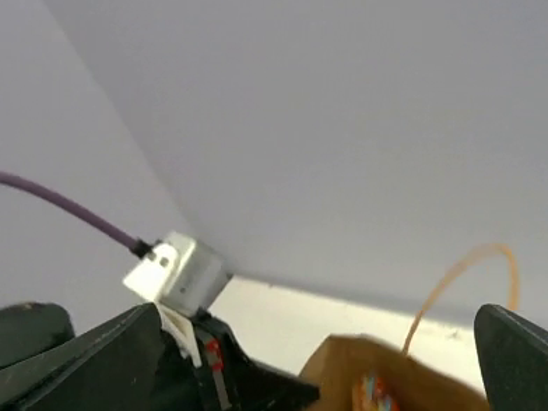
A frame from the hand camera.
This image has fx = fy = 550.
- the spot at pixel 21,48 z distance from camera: 28.7 inches
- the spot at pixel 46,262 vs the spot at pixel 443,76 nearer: the spot at pixel 443,76
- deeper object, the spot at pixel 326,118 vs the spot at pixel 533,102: the spot at pixel 326,118
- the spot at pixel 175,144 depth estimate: 31.8 inches
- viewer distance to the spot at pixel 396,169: 23.4 inches
